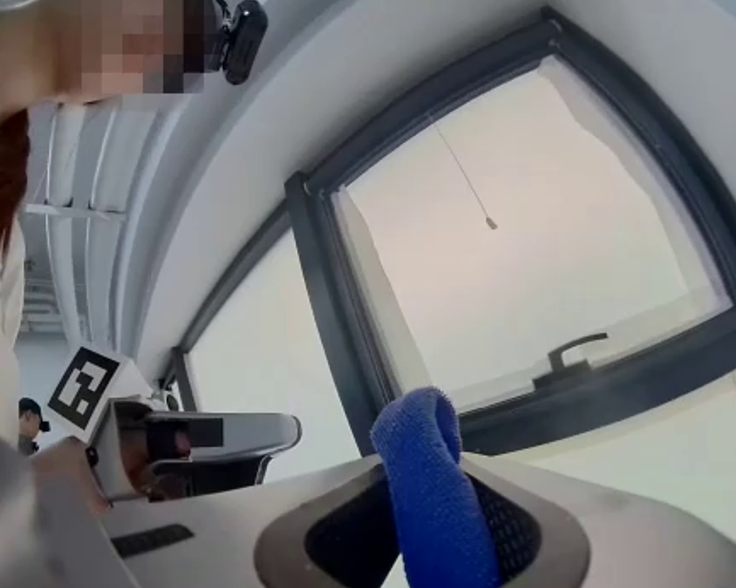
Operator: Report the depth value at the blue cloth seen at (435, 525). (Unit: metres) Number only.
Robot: 0.051
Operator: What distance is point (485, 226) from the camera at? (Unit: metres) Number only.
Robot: 0.550
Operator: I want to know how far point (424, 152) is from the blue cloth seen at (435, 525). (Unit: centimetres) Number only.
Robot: 79.1
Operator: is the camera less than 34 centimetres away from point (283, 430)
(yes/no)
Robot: Yes
